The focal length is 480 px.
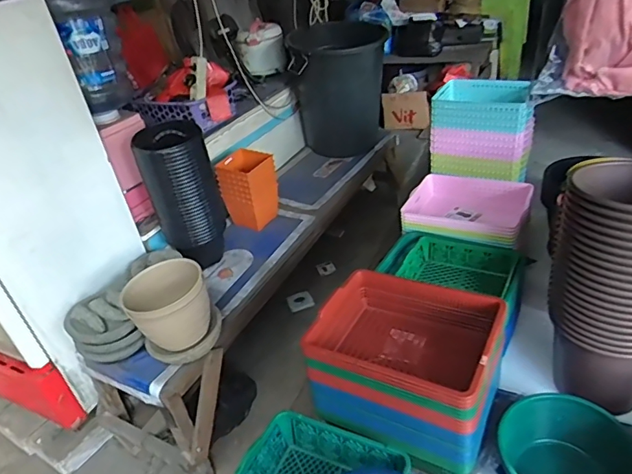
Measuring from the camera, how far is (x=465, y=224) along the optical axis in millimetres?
1358

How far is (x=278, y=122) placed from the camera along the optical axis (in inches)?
90.84

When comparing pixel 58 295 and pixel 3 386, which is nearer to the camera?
pixel 58 295

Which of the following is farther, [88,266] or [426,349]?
[88,266]

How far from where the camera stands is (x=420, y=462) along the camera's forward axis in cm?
106.4

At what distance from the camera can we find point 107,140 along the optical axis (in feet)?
5.391

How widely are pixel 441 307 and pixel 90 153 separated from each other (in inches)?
45.97

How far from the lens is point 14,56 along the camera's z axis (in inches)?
50.33

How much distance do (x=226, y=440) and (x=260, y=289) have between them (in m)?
0.571

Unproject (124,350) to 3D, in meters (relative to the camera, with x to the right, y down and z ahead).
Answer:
(-0.577, 0.343, 1.454)

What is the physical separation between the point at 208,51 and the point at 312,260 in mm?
1122

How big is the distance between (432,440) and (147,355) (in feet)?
2.877

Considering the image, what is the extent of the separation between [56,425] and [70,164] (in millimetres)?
915

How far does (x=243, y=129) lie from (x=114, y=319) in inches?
39.04

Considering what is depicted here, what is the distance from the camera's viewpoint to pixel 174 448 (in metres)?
1.571

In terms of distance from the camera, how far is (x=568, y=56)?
1.327 ft

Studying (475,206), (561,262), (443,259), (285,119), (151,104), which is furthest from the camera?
(285,119)

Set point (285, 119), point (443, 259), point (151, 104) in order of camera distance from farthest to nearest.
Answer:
point (285, 119) → point (151, 104) → point (443, 259)

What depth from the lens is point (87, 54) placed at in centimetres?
151.1

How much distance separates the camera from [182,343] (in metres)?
1.416

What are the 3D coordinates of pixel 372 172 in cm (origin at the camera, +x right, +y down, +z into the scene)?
(30.5, -35.1, 262.8)

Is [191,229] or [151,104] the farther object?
[151,104]

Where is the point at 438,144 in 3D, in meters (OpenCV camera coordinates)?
(0.396, -0.299, 1.564)
